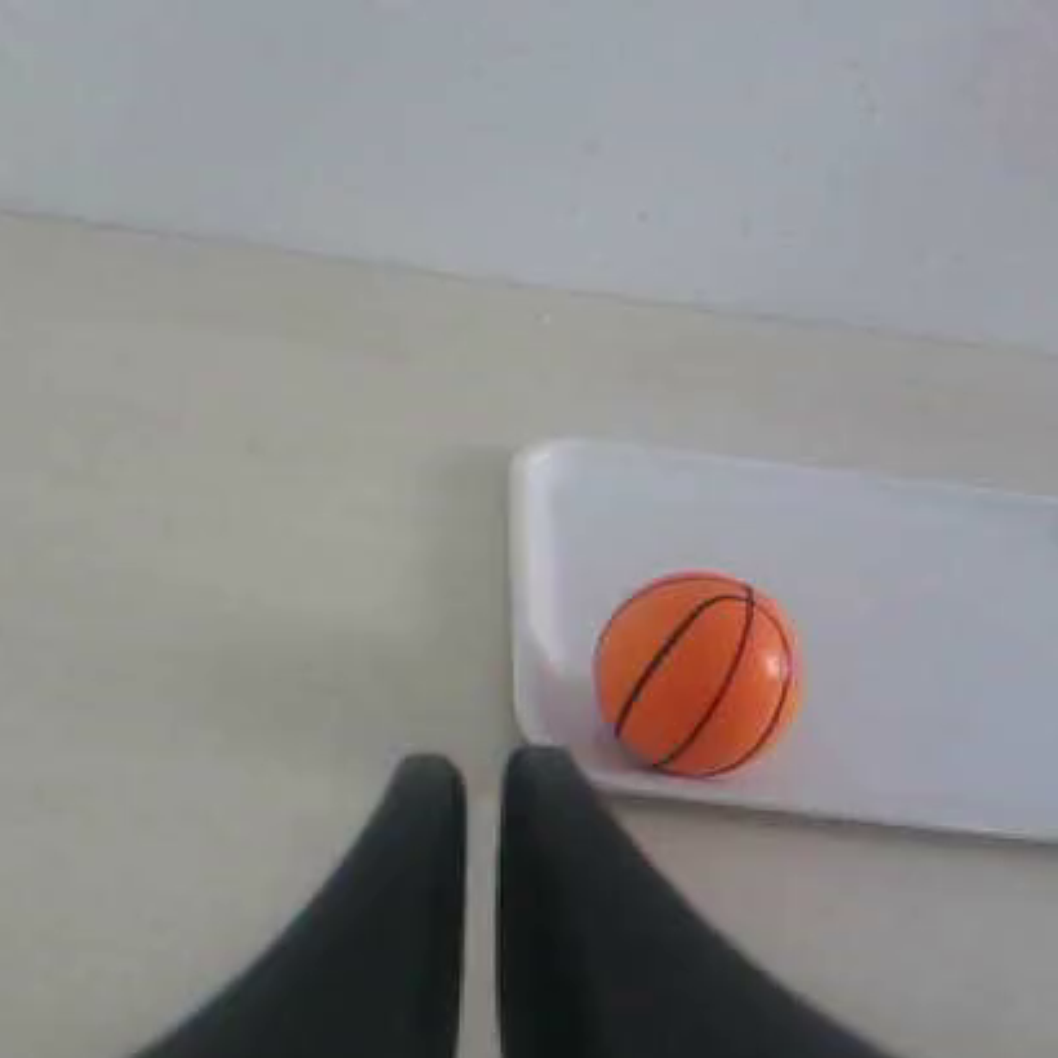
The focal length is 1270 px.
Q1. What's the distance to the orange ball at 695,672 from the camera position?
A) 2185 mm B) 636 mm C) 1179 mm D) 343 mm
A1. D

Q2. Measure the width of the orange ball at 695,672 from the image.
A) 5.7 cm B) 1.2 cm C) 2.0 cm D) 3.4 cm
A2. A

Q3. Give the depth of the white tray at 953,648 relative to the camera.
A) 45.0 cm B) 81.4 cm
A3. A

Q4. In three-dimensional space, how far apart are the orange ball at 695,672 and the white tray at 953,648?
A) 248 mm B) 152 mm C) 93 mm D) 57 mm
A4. B

